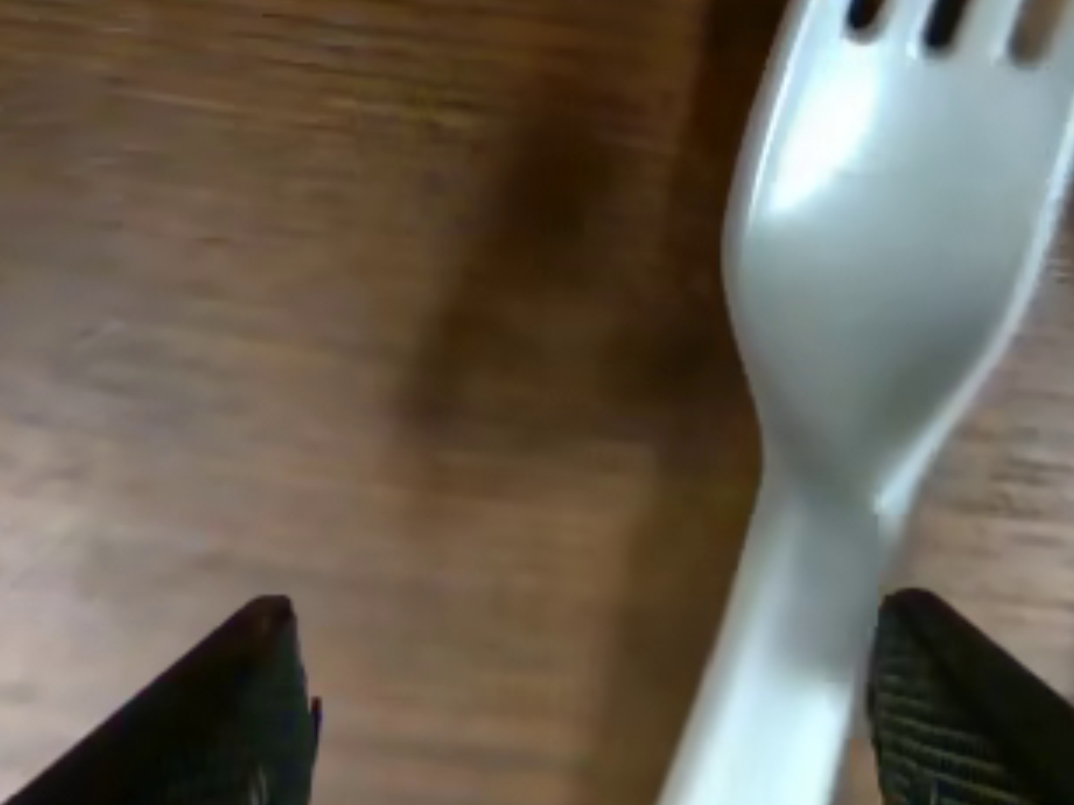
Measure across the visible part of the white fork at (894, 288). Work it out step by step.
Actual size ≈ 2.5 cm
Endpoints: (725, 234), (1011, 326)
Size in the image = √((1011 − 725)² + (326 − 234)²) = 300 px
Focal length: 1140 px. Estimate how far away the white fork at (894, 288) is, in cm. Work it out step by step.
Depth = focal length × actual size ÷ size in the image = 1140 × 2.5 ÷ 300 = 9.5 cm
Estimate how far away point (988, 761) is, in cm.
6.9
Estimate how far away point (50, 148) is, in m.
0.098
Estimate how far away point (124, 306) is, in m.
0.104
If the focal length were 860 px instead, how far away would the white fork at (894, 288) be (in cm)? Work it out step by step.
Depth = focal length × actual size ÷ size in the image = 860 × 2.5 ÷ 300 = 7.2 cm
